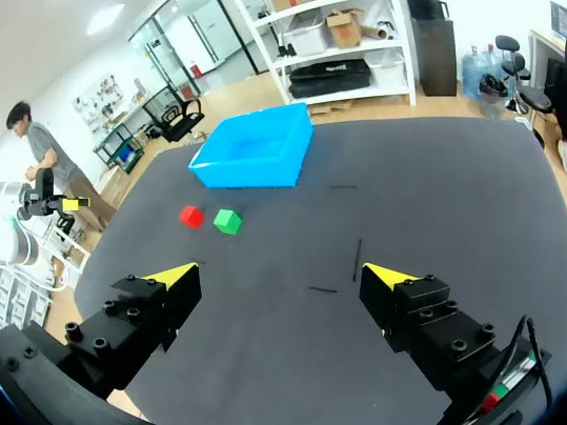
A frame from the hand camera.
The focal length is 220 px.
point x=206, y=41 depth estimate (centimeters) ... 281
measured depth of point x=141, y=183 (centimeters) ... 69
point x=220, y=136 camera range (centimeters) ... 49
Distance (point x=356, y=132, point x=409, y=330) (centimeters) ... 41
foreground pick, point x=409, y=330 vs point x=333, y=71 ... point x=409, y=330
point x=356, y=132 camera distance (centimeters) ... 41
point x=332, y=267 distance from lens (centimeters) ... 27
